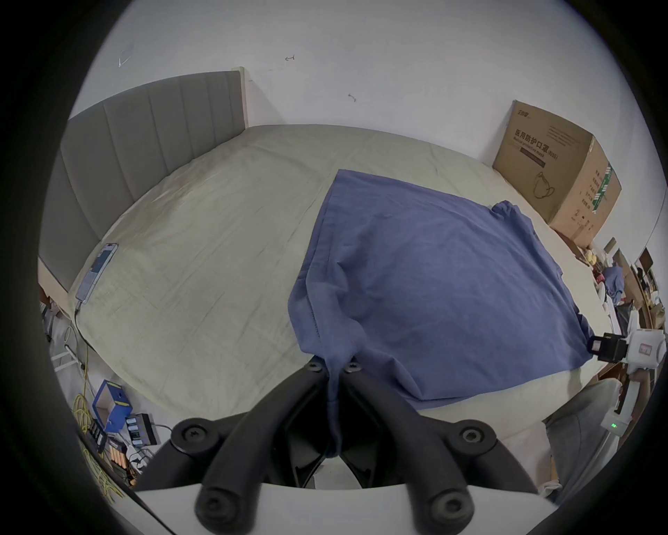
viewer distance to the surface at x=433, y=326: 195 mm
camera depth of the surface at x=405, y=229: 308 mm
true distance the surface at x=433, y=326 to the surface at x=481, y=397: 103 mm
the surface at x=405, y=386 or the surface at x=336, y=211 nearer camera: The surface at x=405, y=386
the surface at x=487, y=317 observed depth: 203 mm
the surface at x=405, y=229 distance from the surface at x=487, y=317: 185 mm
